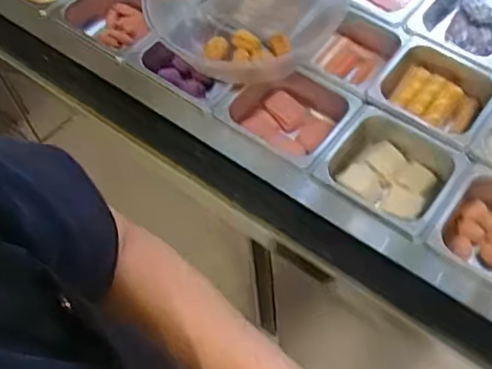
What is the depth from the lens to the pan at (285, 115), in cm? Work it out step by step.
Edge pixels: (231, 95), (328, 152)
Real span across the line of sight ≈ 17.4 cm
Span in the image = sqrt((328 - 231)^2 + (152 - 95)^2) = 113 px
Focal length ≈ 580 px
Distance = focal length * real span / span in the image = 580 * 17.4 / 113 = 89.3 cm
